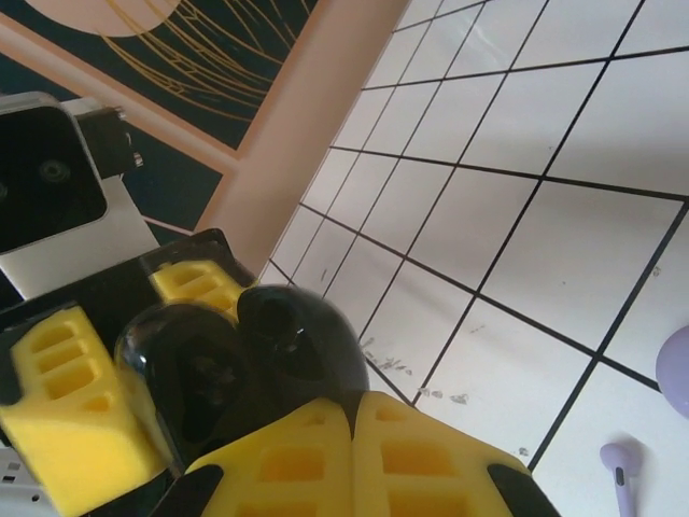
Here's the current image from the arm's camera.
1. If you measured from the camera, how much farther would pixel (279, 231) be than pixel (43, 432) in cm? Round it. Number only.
60
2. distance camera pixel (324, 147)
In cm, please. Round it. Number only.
68
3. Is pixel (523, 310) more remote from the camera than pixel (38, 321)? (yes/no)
yes
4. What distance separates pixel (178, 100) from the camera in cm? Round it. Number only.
62
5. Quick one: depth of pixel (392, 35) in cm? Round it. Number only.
65
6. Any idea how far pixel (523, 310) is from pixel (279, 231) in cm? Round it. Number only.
47
